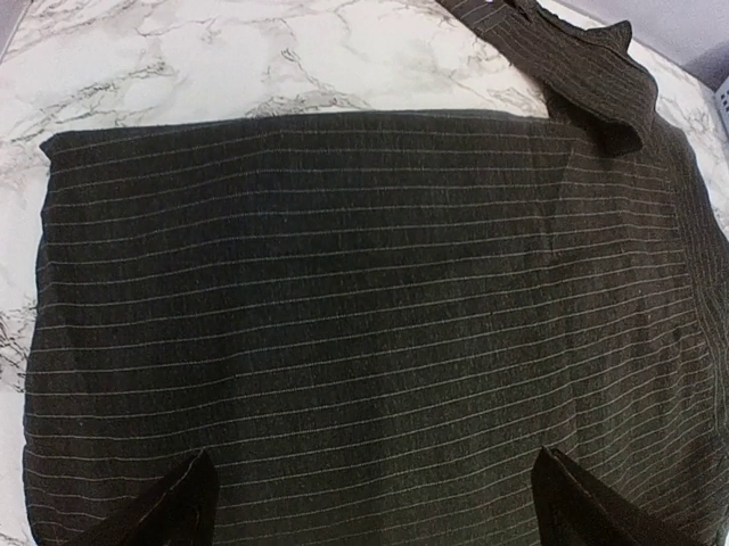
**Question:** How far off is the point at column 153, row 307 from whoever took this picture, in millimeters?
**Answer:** Approx. 174 mm

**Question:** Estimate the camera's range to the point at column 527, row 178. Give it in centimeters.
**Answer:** Approx. 24.4 cm

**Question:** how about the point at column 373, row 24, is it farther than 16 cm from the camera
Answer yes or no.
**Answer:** Yes

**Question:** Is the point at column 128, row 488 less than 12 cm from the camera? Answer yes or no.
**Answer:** No

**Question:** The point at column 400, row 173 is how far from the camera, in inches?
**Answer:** Approx. 8.8 in

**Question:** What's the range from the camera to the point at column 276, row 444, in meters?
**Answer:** Approx. 0.184 m

